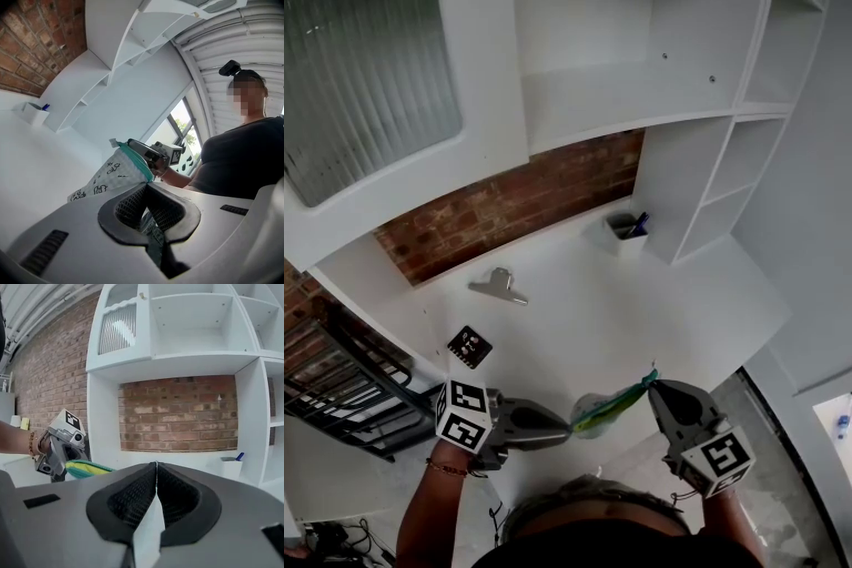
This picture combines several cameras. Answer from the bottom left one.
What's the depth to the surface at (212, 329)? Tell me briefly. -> Somewhere near 0.421 m.
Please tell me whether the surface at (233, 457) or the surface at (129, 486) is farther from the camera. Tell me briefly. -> The farther one is the surface at (233, 457).
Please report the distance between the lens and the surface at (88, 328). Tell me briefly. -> Around 0.777 m.
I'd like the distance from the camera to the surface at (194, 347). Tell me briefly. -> I'd say 0.481 m.
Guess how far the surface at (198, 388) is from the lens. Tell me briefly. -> That's 0.578 m.
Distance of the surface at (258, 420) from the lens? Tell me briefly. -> Approximately 0.290 m.
